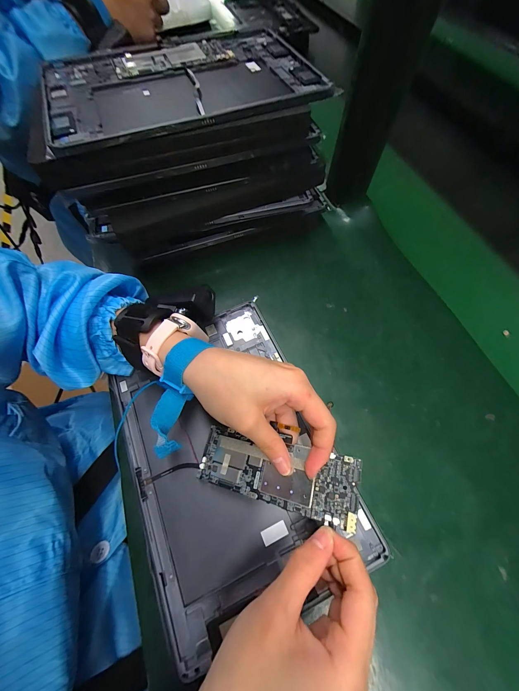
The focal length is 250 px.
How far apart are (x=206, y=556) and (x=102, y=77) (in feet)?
1.50

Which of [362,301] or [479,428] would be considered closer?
[479,428]

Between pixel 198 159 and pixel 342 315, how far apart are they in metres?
0.22

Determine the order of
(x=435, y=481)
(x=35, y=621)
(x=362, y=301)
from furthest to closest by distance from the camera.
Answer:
(x=362, y=301)
(x=435, y=481)
(x=35, y=621)

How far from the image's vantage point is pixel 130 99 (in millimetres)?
247

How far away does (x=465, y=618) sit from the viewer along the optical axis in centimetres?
19.2

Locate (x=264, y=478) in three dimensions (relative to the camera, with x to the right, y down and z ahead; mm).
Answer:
(4, 101, 193)

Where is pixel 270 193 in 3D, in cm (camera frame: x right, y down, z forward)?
(1.3, -17.6, 29.3)

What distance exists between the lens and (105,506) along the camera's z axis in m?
0.31

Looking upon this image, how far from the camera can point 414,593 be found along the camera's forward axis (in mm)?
199

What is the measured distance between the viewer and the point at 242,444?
0.21m

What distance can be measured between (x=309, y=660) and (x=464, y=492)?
7.42 inches

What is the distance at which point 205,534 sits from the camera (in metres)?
0.21

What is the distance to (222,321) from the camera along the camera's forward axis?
0.944ft

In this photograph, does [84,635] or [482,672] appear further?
[84,635]

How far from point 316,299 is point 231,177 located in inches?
6.43

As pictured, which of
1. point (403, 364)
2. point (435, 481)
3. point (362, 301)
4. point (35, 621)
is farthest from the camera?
point (362, 301)

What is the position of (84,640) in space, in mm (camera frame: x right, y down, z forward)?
(-167, 281, 241)

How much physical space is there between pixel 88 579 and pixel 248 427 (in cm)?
27.3

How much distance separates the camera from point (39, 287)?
23.5cm

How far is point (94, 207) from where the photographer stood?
25.5 centimetres

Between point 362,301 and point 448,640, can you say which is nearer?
point 448,640

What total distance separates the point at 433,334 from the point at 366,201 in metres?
0.21
